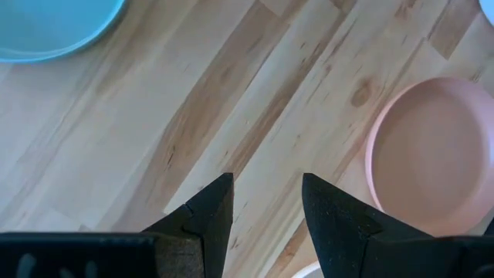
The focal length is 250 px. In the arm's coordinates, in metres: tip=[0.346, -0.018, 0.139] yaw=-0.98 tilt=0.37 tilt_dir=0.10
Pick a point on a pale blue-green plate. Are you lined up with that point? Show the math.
Pale blue-green plate: at (49, 27)
Where the gripper would land: (232, 156)
Error right in the image ≈ -0.162 m
Error up in the image ≈ 0.116 m
Image right, in the arm's axes = (cos(yaw), sin(yaw)) = (cos(-0.98), sin(-0.98)) = (0.557, -0.830)
Image up, in the arm's axes = (-sin(yaw), cos(yaw)) = (0.830, 0.557)
Move = error right × image right + error up × image up = -0.162 × (0.557, -0.830) + 0.116 × (0.830, 0.557) = (0.006, 0.199) m
Target = tip + move = (0.346, -0.018) + (0.006, 0.199) = (0.352, 0.181) m
Length of the move = √(0.006² + 0.199²) = 0.199 m
Lined up (within 0.02 m)? 0.199 ≥ 0.02, so no
